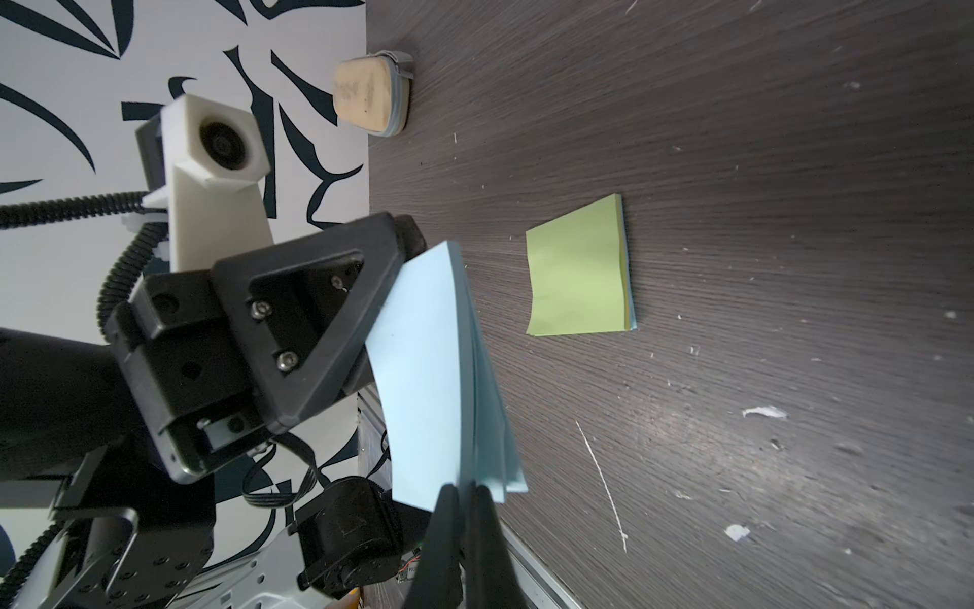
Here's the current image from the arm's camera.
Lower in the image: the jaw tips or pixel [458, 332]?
the jaw tips

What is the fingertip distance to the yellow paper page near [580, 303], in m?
0.155

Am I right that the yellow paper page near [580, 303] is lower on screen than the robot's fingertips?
no

